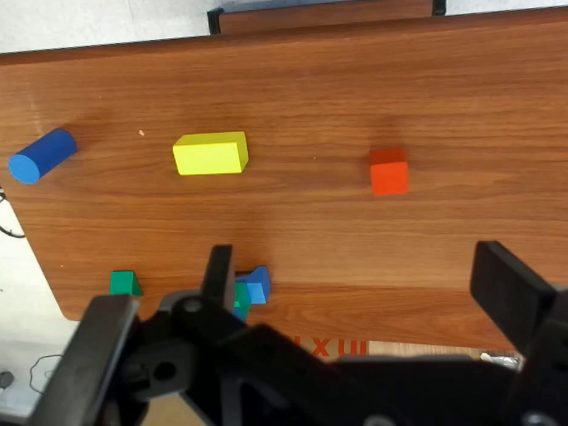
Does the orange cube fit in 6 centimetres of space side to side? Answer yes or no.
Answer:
yes
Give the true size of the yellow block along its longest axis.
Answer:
6.5 centimetres
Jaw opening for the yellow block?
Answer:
3.6 centimetres
